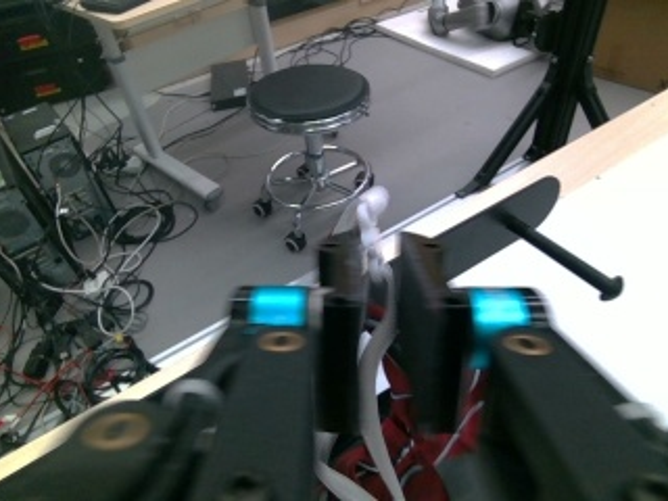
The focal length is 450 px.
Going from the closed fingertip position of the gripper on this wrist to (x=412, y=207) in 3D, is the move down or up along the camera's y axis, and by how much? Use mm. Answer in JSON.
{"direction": "up", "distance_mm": 148}

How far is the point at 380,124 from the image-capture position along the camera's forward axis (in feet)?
6.141

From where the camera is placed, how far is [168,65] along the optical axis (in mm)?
1620

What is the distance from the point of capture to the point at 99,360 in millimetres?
1158

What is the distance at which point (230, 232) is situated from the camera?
4.873 feet

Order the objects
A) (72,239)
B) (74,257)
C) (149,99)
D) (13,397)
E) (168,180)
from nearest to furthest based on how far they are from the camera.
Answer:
(13,397) → (74,257) → (72,239) → (168,180) → (149,99)

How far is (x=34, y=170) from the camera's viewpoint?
1311mm

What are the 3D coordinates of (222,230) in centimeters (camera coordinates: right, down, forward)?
(-36.8, -6.5, 149.5)

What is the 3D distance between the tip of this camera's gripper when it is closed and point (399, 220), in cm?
135.3

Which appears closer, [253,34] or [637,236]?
[637,236]

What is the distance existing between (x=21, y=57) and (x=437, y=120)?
1948 millimetres

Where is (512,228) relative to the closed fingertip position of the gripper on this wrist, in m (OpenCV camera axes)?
(0.055, -0.015, 0.050)

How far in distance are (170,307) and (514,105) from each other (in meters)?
1.554

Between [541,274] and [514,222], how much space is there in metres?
0.239

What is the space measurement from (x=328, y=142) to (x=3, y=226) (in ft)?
3.645

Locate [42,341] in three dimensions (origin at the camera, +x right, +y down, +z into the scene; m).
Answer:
(-0.778, 0.243, 1.202)

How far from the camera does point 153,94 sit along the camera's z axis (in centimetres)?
229.8

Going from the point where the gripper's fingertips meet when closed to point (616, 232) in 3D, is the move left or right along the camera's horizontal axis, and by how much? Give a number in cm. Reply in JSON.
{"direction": "right", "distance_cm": 24.1}

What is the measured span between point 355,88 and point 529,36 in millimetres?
1470

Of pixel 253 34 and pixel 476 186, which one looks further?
pixel 253 34

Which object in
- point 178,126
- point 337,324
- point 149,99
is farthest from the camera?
point 149,99

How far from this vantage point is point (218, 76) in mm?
2281

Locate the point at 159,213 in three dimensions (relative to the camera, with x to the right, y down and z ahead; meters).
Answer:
(-0.604, -0.126, 1.568)

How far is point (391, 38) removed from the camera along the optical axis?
2518 mm

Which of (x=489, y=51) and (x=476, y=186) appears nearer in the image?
(x=476, y=186)

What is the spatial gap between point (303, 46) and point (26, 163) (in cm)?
170.0

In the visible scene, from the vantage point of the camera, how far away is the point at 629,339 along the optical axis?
1.062ft
